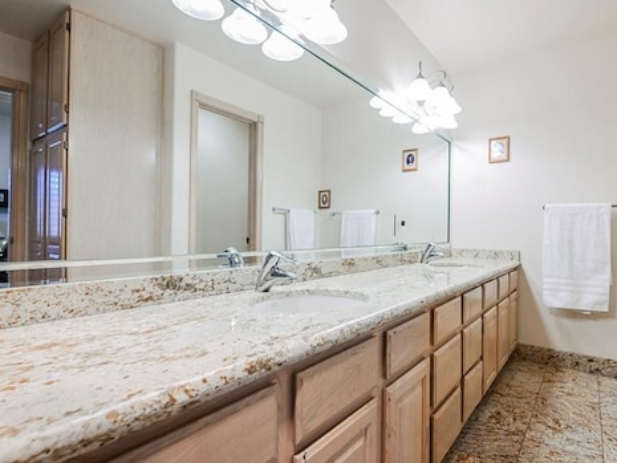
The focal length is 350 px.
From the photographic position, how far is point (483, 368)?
176 cm

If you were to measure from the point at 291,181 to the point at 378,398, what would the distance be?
97cm

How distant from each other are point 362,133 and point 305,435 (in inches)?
66.1

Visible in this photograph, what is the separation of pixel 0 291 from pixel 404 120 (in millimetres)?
2256

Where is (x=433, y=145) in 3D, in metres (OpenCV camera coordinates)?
(0.99, -0.68, 2.70)

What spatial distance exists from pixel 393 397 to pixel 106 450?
74cm

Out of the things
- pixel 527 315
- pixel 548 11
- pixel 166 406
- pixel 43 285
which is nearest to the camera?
pixel 166 406

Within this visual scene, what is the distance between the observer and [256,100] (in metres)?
1.39

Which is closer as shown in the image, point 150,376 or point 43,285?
point 150,376

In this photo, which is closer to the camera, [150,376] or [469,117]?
[150,376]

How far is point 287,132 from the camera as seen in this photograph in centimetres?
155

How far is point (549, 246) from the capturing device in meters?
2.34

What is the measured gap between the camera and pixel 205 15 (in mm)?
1142

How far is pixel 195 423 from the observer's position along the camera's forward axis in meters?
0.51

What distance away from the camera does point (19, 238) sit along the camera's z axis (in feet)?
2.61

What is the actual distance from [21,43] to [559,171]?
288cm

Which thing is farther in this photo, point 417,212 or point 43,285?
point 417,212

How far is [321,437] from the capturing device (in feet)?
2.44

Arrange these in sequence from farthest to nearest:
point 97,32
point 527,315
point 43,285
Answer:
1. point 527,315
2. point 97,32
3. point 43,285

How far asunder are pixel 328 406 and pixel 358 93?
1645 mm

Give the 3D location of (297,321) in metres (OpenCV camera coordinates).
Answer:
(-0.02, 0.20, 0.79)

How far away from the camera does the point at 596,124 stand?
2261mm

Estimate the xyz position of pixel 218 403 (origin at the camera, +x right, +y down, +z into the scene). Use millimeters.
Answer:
(-137, 268, 556)
